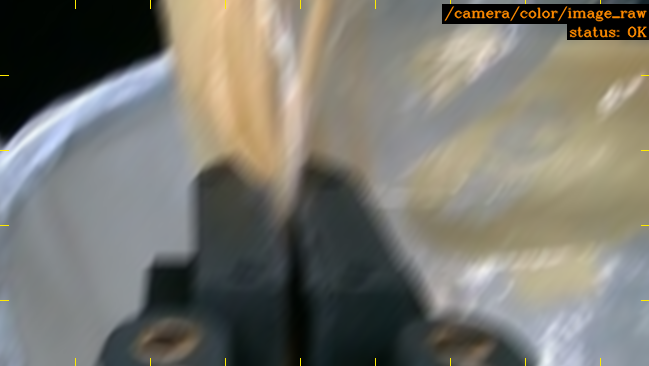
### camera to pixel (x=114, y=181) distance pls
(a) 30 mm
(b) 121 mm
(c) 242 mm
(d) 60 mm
(c) 242 mm

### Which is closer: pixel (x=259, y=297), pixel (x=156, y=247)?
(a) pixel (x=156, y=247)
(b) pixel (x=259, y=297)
(b) pixel (x=259, y=297)

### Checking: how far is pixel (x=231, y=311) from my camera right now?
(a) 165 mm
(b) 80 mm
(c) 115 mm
(b) 80 mm

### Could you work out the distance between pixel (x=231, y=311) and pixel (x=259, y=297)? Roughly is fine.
3 mm

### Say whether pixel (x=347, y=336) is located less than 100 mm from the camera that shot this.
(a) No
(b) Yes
(b) Yes

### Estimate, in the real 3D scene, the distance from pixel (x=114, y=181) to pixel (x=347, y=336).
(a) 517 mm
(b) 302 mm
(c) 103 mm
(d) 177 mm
(d) 177 mm

